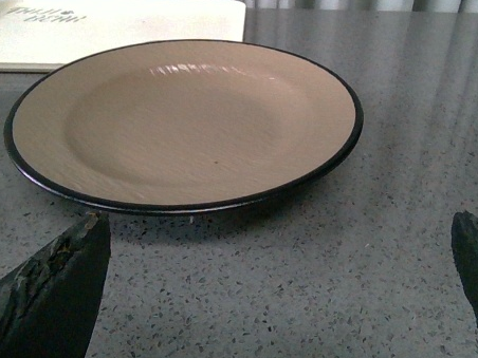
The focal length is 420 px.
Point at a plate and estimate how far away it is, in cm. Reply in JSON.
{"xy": [177, 127], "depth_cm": 31.3}
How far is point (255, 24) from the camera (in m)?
0.605
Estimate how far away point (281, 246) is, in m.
0.232
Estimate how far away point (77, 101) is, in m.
0.299
